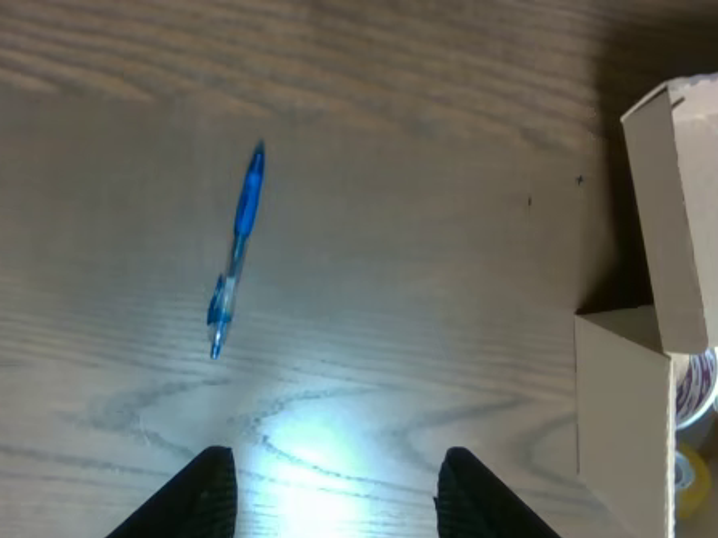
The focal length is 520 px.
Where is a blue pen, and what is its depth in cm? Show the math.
Position in the image: (220, 310)
Opposite edges: (210, 355), (260, 142)
Apparent size = √((260 - 210)² + (355 - 142)²) = 219 px
True size ≈ 14.8 cm
Distance from the camera = focal length · true size / apparent size = 520 · 14.8 / 219 = 35.1 cm
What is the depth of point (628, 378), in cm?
31.5
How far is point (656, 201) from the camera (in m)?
0.277
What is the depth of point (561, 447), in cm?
39.9
